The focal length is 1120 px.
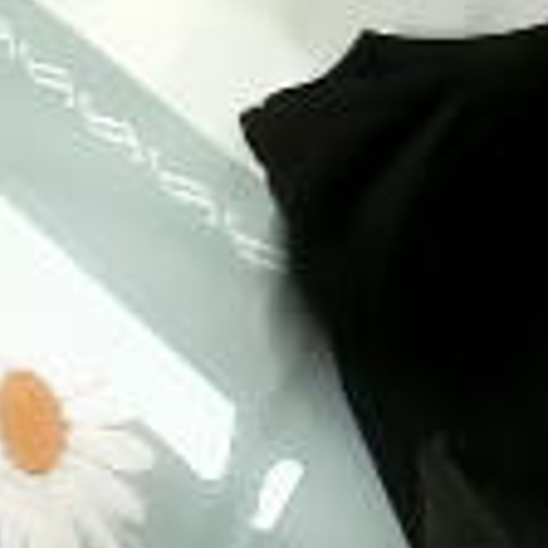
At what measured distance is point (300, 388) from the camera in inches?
12.37

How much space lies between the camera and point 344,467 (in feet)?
1.02

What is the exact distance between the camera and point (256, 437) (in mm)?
325

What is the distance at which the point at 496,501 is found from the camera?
0.17m

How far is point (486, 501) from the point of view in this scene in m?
0.17

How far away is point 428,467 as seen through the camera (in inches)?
7.52
